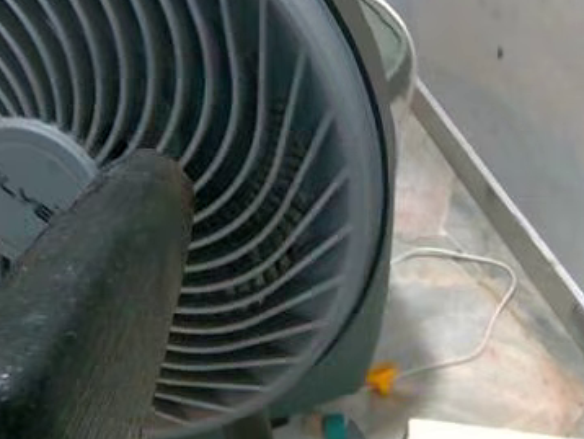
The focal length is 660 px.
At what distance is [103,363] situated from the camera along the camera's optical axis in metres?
0.070

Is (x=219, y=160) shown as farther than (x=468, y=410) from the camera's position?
No

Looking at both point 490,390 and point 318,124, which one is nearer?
point 318,124

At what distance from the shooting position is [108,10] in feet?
0.691

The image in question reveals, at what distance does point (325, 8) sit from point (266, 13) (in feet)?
0.060

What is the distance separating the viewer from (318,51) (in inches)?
7.85

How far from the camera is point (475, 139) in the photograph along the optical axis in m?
1.114

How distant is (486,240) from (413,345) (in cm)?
24.0

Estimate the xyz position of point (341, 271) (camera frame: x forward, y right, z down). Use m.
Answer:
(0.237, 0.018, 0.019)

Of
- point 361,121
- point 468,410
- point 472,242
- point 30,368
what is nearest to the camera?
point 30,368

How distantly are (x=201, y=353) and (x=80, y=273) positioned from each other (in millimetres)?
211

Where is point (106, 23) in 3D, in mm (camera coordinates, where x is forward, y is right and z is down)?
(222, -61, -65)

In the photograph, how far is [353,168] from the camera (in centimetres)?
21.5

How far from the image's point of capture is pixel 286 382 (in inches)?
10.58

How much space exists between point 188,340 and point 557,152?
740mm

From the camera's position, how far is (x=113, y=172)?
0.319ft

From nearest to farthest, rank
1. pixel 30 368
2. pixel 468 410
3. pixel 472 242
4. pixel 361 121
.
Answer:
1. pixel 30 368
2. pixel 361 121
3. pixel 468 410
4. pixel 472 242

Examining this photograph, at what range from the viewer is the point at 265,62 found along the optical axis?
0.208 meters

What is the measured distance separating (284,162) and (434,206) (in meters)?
0.974

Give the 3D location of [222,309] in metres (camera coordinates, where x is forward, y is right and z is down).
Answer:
(0.257, -0.026, 0.034)

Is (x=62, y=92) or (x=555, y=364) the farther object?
(x=555, y=364)

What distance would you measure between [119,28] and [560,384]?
86.0 centimetres

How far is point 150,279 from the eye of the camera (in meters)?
0.082
